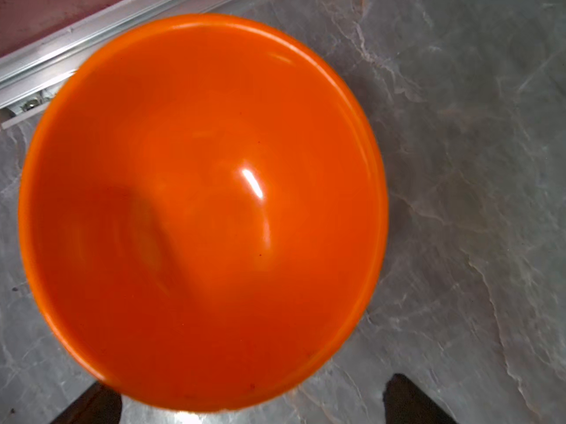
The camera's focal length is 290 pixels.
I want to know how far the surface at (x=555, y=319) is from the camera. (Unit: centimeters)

14.7

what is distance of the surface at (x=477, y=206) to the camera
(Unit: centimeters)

14.8

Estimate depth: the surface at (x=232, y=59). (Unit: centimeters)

10.1

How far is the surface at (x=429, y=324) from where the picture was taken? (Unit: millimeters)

144

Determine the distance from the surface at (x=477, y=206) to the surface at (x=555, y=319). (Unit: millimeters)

59

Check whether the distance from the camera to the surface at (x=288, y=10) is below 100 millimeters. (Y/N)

N

